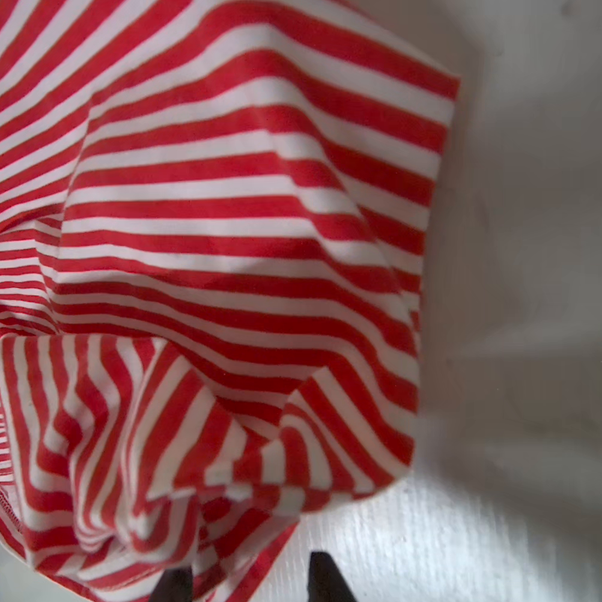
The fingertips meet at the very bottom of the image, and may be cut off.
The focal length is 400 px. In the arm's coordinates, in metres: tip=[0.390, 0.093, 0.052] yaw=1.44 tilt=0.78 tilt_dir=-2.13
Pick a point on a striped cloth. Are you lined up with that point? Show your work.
Striped cloth: at (196, 149)
Spot straight below the gripper: (334, 501)
Gap right in the image ≈ -0.027 m
Gap up in the image ≈ 0.095 m
Image right, in the arm's axes = (cos(yaw), sin(yaw)) = (cos(1.44), sin(1.44)) = (0.130, 0.991)
Image up, in the arm's axes = (-sin(yaw), cos(yaw)) = (-0.991, 0.130)
Move = gap right × image right + gap up × image up = -0.027 × (0.130, 0.991) + 0.095 × (-0.991, 0.130) = (-0.098, -0.014) m
New position = tip + move = (0.390, 0.093) + (-0.098, -0.014) = (0.292, 0.079) m
Length of the move = √((-0.098)² + (-0.014)²) = 0.099 m
Lined up (within 0.02 m)? 0.099 ≥ 0.02, so no
